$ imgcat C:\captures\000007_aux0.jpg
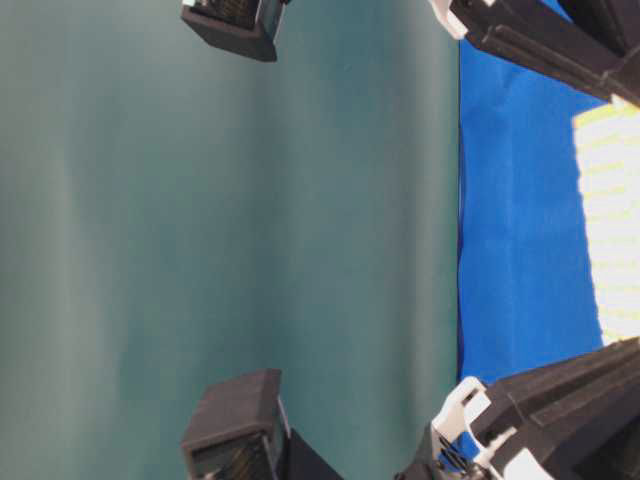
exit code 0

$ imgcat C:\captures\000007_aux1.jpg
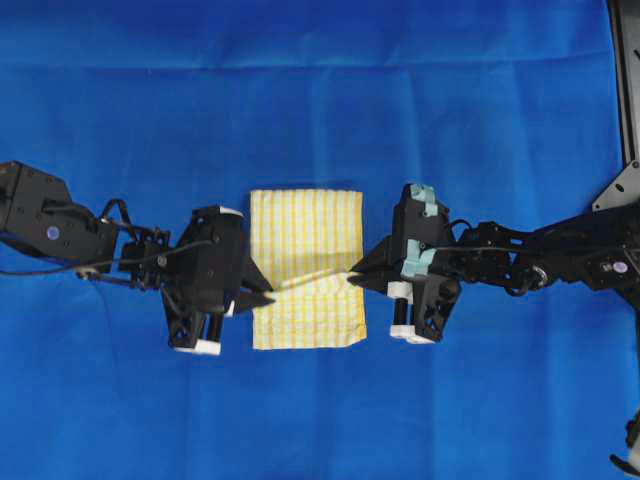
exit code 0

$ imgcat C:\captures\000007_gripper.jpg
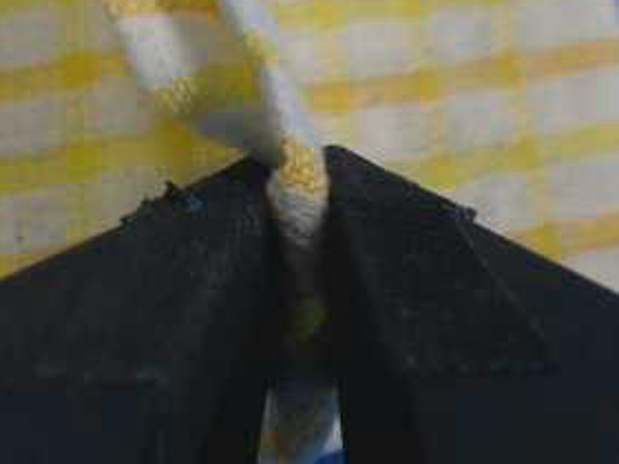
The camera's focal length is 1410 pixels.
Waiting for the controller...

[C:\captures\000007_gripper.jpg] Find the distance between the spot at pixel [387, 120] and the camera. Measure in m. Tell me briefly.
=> Roughly 0.198 m from the viewpoint.
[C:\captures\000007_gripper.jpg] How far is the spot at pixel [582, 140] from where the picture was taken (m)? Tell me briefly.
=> Maybe 0.200 m.
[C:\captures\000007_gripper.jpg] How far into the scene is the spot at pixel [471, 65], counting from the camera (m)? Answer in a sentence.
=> The depth is 0.201 m.
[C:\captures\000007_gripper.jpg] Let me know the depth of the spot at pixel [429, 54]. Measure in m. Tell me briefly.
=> 0.201 m, roughly.
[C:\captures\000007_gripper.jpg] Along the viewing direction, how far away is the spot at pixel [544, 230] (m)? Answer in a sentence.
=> It's roughly 0.197 m from the lens.
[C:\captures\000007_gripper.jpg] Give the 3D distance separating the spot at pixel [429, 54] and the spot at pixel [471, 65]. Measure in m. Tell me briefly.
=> About 0.006 m.
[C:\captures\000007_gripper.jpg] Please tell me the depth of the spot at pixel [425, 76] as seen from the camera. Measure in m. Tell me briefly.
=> Roughly 0.200 m from the viewpoint.
